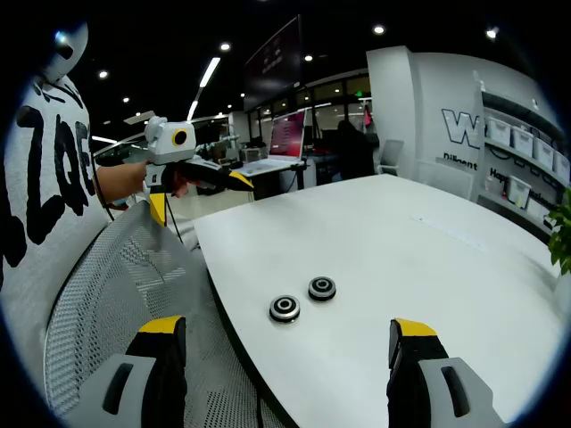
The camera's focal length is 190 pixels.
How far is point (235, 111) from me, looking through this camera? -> Point (235, 111) sits about 3759 millimeters away.
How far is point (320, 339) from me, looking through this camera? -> Point (320, 339) sits about 210 millimeters away.
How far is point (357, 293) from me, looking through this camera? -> Point (357, 293) sits about 275 millimeters away.
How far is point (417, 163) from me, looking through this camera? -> Point (417, 163) sits about 1647 millimeters away.
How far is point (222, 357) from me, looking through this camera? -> Point (222, 357) sits about 188 millimeters away.
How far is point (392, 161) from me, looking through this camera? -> Point (392, 161) sits about 1938 millimeters away.
